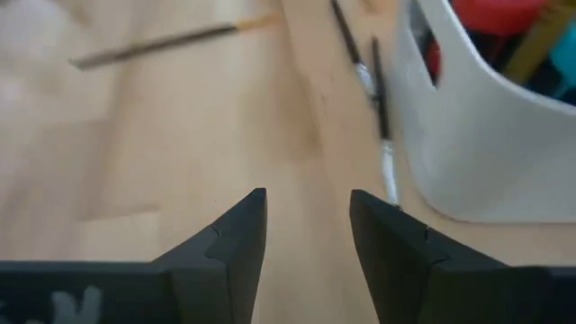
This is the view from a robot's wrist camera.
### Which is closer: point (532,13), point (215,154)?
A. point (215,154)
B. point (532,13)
B. point (532,13)

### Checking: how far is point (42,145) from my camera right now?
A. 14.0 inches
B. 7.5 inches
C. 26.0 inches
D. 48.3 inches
B. 7.5 inches

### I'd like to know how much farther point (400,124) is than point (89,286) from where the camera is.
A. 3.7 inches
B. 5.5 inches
B. 5.5 inches

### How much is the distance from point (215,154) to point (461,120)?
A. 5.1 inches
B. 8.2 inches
A. 5.1 inches

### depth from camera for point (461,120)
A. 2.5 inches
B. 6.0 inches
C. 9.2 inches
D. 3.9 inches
D. 3.9 inches

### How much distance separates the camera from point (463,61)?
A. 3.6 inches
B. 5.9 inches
A. 3.6 inches

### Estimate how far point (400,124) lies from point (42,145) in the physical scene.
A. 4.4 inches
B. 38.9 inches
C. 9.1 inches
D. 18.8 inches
C. 9.1 inches

